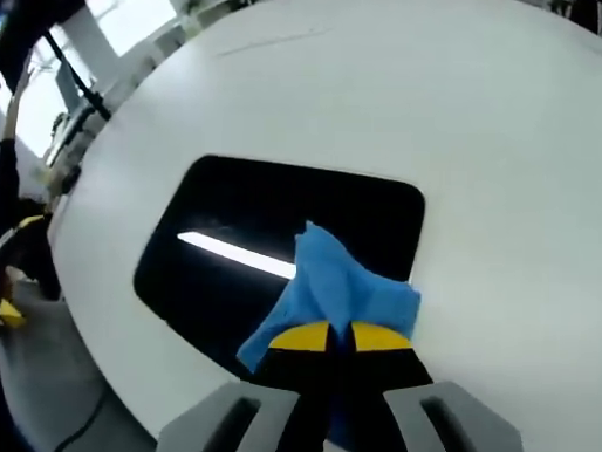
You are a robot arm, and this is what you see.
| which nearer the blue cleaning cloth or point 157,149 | blue cleaning cloth |
